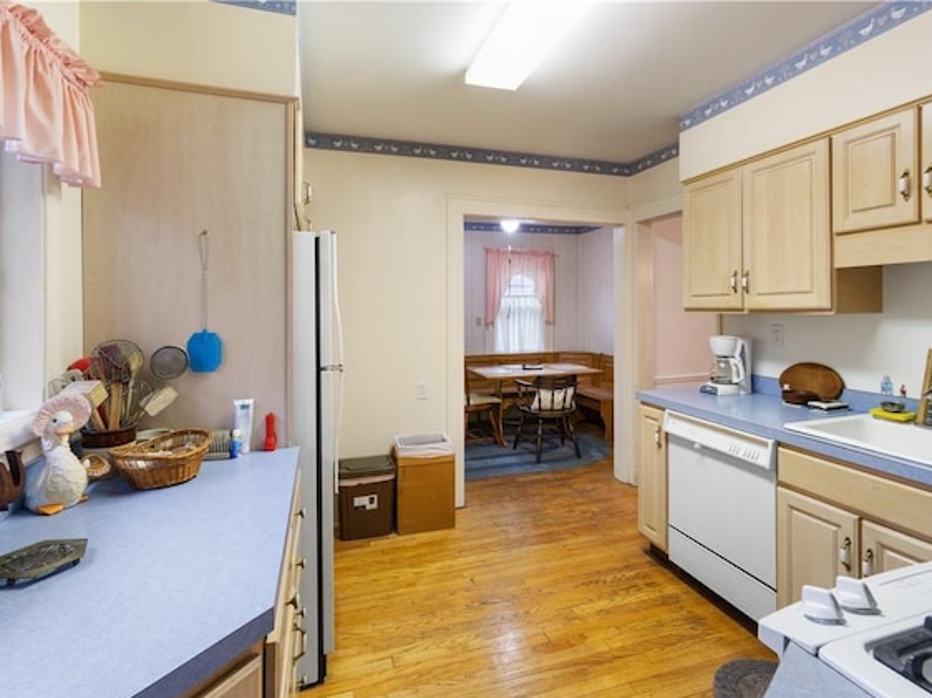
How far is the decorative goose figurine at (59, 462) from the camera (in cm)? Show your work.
Edges: (61, 392), (53, 513)
True span ≈ 30.2 cm
Apparent span = √((61 − 53)² + (513 − 392)²) = 121 px
Focal length ≈ 500 px
Distance from the camera = focal length × true span / apparent span = 500 × 30.2 / 121 = 124.8 cm
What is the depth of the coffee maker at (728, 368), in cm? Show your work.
Edges: (724, 334), (724, 395)
True span ≈ 33.4 cm
Apparent span = 395 − 334 = 61 px
Distance from the camera = focal length × true span / apparent span = 500 × 33.4 / 61 = 273.8 cm
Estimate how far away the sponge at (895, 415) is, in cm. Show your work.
Edges: (868, 412), (915, 418)
True span ≈ 19.3 cm
Apparent span = √((915 − 868)² + (418 − 412)²) = 47 px
Distance from the camera = focal length × true span / apparent span = 500 × 19.3 / 47 = 205.3 cm
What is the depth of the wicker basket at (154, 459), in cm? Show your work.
Edges: (113, 466), (212, 436)
True span ≈ 28.6 cm
Apparent span = √((212 − 113)² + (466 − 436)²) = 103 px
Distance from the camera = focal length × true span / apparent span = 500 × 28.6 / 103 = 138.8 cm
